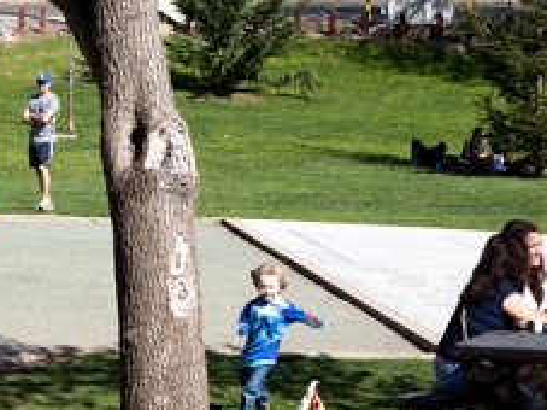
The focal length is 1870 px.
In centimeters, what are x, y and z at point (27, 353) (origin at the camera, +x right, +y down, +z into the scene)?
(-193, 117, 1466)

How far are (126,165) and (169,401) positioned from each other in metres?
1.24

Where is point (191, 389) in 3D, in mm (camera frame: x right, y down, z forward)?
(-426, 956, 9717)

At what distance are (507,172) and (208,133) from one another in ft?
23.7

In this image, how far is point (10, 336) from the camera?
15.3 meters

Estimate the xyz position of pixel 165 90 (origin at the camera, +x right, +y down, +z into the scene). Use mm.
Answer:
(-563, -594, 9681)

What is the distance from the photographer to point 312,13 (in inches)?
2125

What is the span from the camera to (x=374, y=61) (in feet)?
152

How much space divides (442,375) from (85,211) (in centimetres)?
1369

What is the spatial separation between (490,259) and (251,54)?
100 ft

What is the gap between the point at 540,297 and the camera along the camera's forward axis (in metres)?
10.6

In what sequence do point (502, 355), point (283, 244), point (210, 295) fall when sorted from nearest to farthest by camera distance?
point (502, 355) < point (210, 295) < point (283, 244)

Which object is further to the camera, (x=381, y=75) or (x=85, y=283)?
(x=381, y=75)

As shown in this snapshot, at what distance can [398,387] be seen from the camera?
528 inches

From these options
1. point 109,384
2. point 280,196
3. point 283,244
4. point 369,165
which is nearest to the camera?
point 109,384

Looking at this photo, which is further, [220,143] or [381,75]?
[381,75]

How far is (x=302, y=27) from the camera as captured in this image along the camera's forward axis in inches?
1926

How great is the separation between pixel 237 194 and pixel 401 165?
646 centimetres

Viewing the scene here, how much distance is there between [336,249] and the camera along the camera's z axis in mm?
20777

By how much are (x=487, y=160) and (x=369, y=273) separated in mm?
12526

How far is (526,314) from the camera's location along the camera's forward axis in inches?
391

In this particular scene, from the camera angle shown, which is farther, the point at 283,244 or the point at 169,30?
the point at 169,30

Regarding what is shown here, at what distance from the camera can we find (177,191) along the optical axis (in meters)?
9.62
